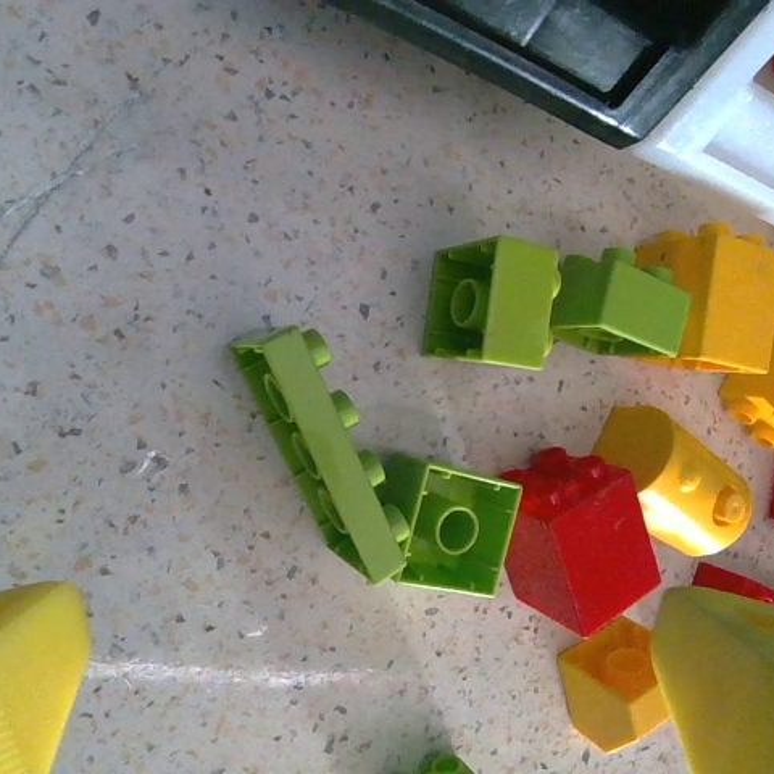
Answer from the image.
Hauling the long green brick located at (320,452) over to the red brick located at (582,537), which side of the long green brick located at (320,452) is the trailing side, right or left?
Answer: Left
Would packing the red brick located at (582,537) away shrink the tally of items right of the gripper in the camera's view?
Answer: Yes
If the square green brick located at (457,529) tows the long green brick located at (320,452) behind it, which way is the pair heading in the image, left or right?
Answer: Right
